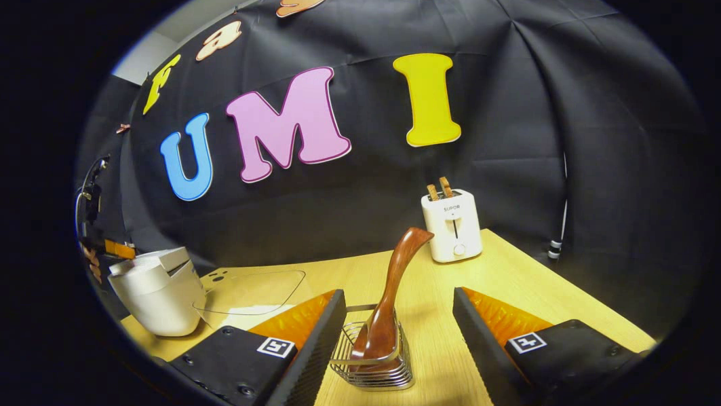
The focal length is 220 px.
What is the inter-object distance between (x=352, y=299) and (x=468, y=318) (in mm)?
389

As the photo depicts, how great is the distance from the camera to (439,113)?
0.517 metres

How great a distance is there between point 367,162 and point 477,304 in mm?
532

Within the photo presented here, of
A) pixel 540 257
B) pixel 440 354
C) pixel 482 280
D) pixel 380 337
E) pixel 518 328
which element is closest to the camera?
pixel 518 328

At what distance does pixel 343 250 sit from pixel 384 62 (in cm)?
67.0

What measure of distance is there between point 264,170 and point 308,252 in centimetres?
34.1

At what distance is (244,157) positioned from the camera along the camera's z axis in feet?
1.936

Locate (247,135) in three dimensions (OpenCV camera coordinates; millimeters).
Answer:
(-348, -224, 568)

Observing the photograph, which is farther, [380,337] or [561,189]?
[561,189]

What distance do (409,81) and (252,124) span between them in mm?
470

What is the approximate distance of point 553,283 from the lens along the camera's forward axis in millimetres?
245

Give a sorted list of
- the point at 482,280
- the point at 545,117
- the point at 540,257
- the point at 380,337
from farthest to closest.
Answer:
the point at 540,257 → the point at 545,117 → the point at 482,280 → the point at 380,337

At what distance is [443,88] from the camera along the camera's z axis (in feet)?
1.597

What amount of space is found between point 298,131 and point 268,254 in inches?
19.83

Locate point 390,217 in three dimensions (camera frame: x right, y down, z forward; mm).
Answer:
(90, 51, 658)

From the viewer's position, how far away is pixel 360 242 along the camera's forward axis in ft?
2.289

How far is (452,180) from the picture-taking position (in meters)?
0.602

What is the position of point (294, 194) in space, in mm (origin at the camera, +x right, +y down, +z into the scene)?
(-203, -28, 642)

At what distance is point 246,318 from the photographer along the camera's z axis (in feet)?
1.310

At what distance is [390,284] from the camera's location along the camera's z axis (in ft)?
0.675

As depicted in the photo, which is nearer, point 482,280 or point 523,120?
point 482,280

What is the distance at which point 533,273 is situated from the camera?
0.304 metres

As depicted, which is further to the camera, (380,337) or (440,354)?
(440,354)
